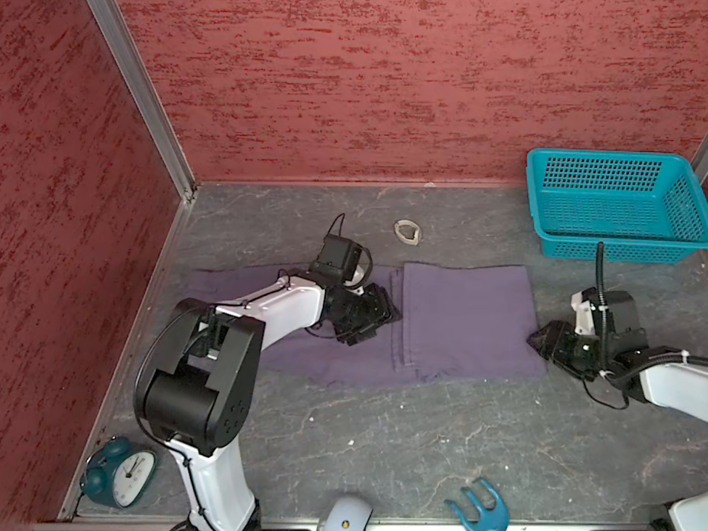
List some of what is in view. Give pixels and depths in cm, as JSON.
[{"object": "teal plastic basket", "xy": [651, 208], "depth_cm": 122.9}, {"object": "grey computer mouse", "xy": [344, 524], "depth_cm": 69.6}, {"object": "beige rubber band", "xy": [416, 239], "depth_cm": 111.4}, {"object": "blue toy rake yellow handle", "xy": [492, 524], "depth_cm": 76.7}]
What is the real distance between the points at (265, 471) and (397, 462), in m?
0.21
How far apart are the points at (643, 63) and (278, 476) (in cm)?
99.2
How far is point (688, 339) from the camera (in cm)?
99.1
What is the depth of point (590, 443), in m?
0.87
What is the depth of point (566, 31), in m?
0.97
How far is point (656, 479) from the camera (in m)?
0.84
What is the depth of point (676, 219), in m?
1.14
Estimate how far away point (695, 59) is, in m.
1.02
